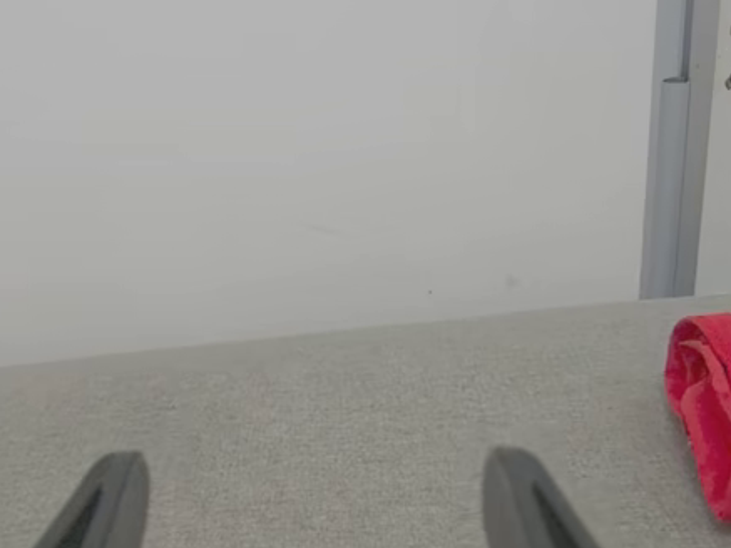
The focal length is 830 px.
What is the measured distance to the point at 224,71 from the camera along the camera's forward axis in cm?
60.8

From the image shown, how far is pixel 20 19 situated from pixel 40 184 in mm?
121

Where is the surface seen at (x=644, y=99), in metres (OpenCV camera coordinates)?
(0.206, -0.128, 0.645)

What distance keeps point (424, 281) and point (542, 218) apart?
0.105m

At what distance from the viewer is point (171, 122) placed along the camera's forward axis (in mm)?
619

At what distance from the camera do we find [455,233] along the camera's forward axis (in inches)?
26.41

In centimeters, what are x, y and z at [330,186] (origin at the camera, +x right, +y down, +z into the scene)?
(-2.7, -6.7, 64.8)

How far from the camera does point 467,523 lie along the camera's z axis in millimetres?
303

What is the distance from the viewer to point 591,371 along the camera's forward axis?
41.2 centimetres

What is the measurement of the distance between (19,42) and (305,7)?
205 millimetres

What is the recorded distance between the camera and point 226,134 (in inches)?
24.63

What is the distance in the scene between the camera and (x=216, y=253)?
0.659m

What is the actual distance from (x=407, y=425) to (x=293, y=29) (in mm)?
342

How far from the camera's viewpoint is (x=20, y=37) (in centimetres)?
58.3

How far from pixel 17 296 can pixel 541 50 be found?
0.447 m

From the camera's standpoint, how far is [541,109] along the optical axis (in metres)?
0.641

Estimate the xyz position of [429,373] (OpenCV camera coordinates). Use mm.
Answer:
(31, 50, 416)

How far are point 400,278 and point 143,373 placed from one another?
0.285 m
